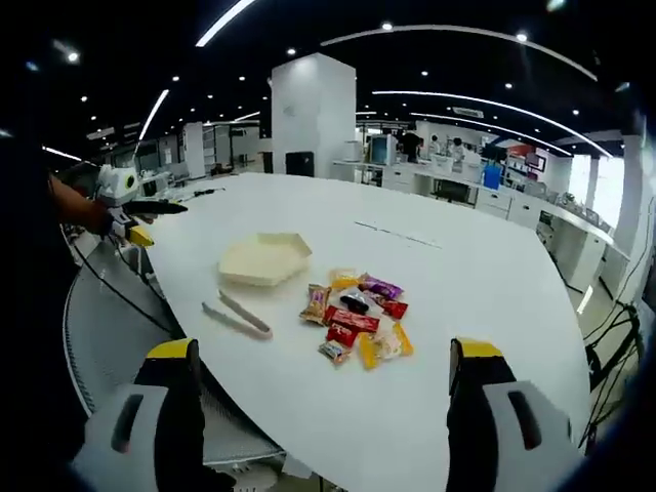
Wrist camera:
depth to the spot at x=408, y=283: 0.41 m
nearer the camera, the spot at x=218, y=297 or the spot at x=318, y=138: the spot at x=218, y=297
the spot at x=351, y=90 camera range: 3.06 m
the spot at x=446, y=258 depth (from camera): 0.49 m
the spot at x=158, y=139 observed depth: 4.51 m
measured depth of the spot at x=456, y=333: 0.28 m
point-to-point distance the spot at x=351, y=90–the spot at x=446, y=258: 3.81 m
